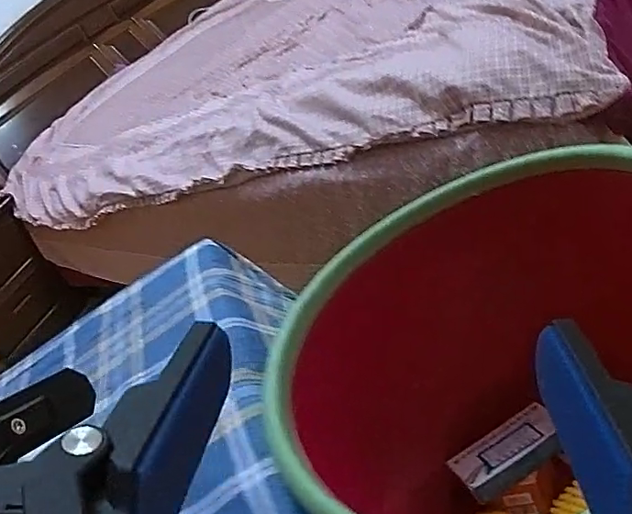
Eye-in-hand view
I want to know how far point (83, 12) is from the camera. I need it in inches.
approximately 90.5 in

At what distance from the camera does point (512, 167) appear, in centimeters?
approximately 32.6 cm

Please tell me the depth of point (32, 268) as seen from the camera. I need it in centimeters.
approximately 190.2 cm

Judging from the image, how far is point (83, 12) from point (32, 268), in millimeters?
approximately 1232 mm

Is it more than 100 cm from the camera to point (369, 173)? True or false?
false

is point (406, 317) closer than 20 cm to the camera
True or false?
false

